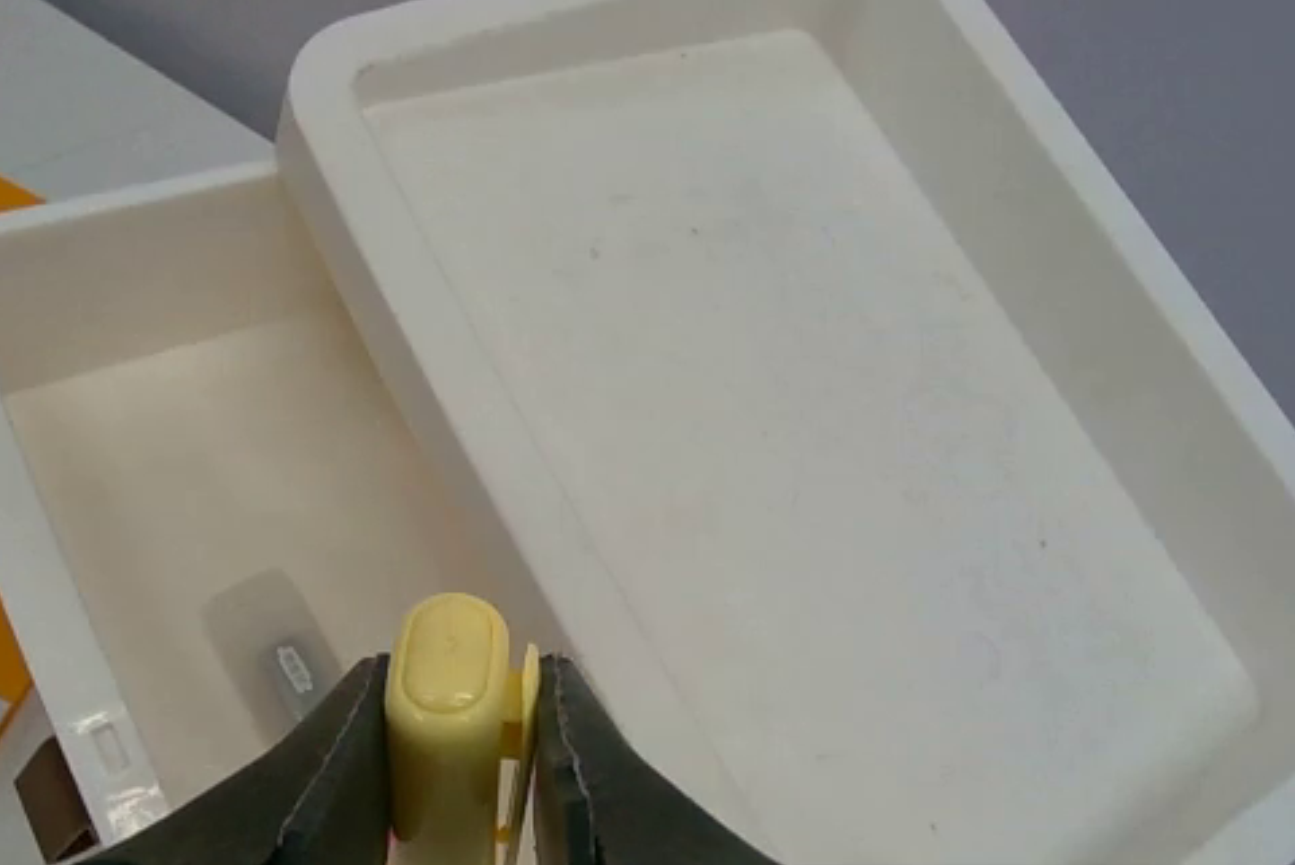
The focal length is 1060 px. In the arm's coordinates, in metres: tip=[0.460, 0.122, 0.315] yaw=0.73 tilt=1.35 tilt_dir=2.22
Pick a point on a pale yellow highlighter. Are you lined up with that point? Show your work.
Pale yellow highlighter: at (448, 820)
Going straight down, the gripper lands at: (464, 683)
Offset right in the picture ≈ -0.004 m
Offset up in the picture ≈ -0.021 m
Picture right, in the arm's axes = (cos(yaw), sin(yaw)) = (cos(0.73), sin(0.73)) = (0.745, 0.667)
Picture up, in the arm's axes = (-sin(yaw), cos(yaw)) = (-0.667, 0.745)
Move = offset right × picture right + offset up × picture up = -0.004 × (0.745, 0.667) + (-0.021) × (-0.667, 0.745) = (0.011, -0.018) m
Goal = tip + move = (0.460, 0.122) + (0.011, -0.018) = (0.471, 0.104) m
Distance to move = √(0.011² + (-0.018)²) = 0.021 m
Lined up (within 0.02 m)? 0.021 ≥ 0.02, so no
